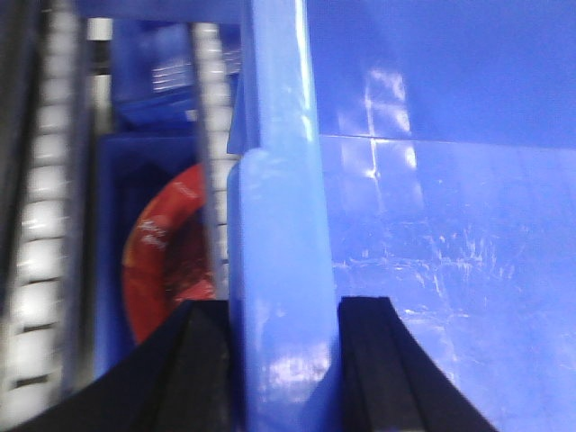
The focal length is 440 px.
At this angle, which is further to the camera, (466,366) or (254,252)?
(466,366)

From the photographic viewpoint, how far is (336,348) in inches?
3.33

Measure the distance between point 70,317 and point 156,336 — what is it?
0.297 meters

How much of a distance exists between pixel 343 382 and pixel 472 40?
225 mm

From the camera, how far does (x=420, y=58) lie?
257 mm

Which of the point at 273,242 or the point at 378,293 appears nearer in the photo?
the point at 273,242

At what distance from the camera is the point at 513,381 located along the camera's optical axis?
0.935ft

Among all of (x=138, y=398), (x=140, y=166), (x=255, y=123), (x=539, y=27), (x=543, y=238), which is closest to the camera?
(x=138, y=398)

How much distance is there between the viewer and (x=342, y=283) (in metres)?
0.277

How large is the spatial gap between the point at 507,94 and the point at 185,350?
28.8 cm

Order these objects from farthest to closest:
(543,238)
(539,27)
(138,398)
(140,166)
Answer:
1. (140,166)
2. (543,238)
3. (539,27)
4. (138,398)

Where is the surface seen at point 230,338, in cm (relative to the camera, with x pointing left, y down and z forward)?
(0.9, 2.9, 9.0)

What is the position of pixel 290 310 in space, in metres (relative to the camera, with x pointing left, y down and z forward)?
(-0.003, 0.022, 0.085)

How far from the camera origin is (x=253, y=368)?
0.269 feet

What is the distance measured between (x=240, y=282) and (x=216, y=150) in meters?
0.315

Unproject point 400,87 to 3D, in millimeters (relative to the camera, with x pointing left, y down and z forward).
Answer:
(-79, -69, 283)

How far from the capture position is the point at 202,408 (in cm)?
7.2

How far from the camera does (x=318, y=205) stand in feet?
0.306

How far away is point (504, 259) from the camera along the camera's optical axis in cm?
31.1

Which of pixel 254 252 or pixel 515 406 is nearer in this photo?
pixel 254 252

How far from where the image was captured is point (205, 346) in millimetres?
86

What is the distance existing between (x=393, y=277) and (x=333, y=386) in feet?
0.712

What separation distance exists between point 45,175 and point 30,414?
200 millimetres
